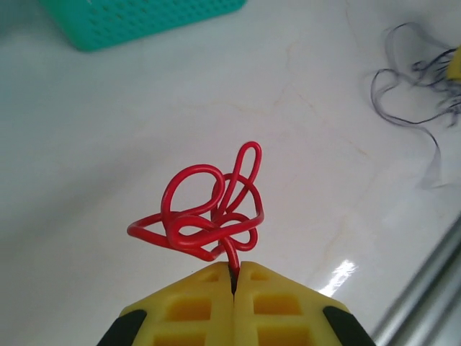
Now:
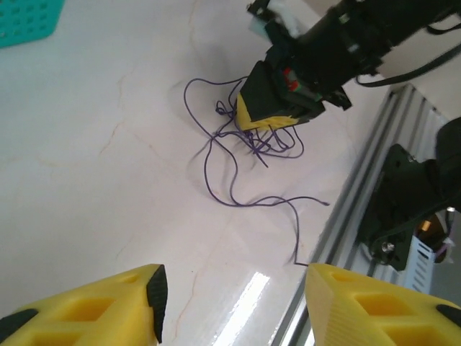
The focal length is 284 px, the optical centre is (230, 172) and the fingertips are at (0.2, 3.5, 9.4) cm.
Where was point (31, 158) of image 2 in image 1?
[227, 102]
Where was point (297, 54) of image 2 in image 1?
out of view
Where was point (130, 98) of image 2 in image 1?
[296, 63]
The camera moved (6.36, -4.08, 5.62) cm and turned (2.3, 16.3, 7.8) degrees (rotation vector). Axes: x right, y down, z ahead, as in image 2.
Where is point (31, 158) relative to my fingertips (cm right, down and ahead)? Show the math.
Match in image 1: (227, 102)
Lens distortion: small
Without the rotation = (227, 102) rotated by (-2.3, -16.3, -7.8) degrees = (135, 118)
Parallax in x = 135 − 31 = 104 px
Pixels from centre = 135 − 230 = -95 px
Depth = (focal length × move right − pixels from centre × move ahead) ÷ parallax = (284 × 6.36 − (-95) × 5.62) ÷ 104 = (1806.24 − (-533.9)) ÷ 104 = 2340.14 ÷ 104 = 22.5 cm
Right of the camera ≈ -16.0 cm
Down from the camera ≈ -1.2 cm
Offset = (right, down, depth) − fingertips = (-16.0, -1.2, 22.5) − (0.2, 3.5, 9.4) = (-16.2, -4.7, 13.1) cm
Would closing now pinch that exact spot? no
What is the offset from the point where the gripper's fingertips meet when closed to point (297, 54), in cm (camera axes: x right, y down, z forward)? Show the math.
Match in image 1: out of view, so can't triangulate
Depth ≈ 23.3 cm
Right of the camera = (x − centre x) × depth ÷ focal length = (297 − 230) × 23.3 ÷ 284 = 5.5 cm
Down from the camera = (y − centre y) × depth ÷ focal length = (54 − 172) × 23.3 ÷ 284 = -9.7 cm
Offset = (right, down, depth) − fingertips = (5.5, -9.7, 23.3) − (0.2, 3.5, 9.4) = (5.3, -13.2, 13.9) cm
Would closing now pinch that exact spot? no
